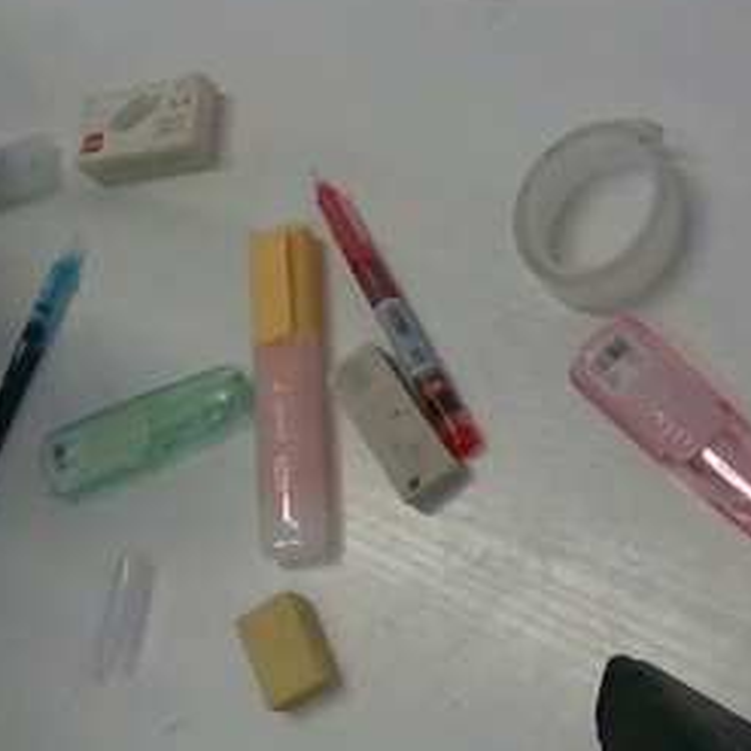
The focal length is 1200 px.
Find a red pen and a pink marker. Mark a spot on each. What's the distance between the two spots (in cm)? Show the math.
Red pen: at (433, 387), depth ≈ 37.7 cm
Pink marker: at (627, 372), depth ≈ 34.5 cm
Offset in the image plane ≈ 5.3 cm
Depth offset = 37.7 − 34.5 = 3.2 cm
Distance = √(offset in the image plane² + depth offset²) = √(5.3² + 3.2²) = 6.2 cm
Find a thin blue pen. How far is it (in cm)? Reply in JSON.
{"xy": [62, 284], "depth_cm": 46.5}
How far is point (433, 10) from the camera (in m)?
0.420
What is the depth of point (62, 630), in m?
0.431
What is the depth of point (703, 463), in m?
0.333
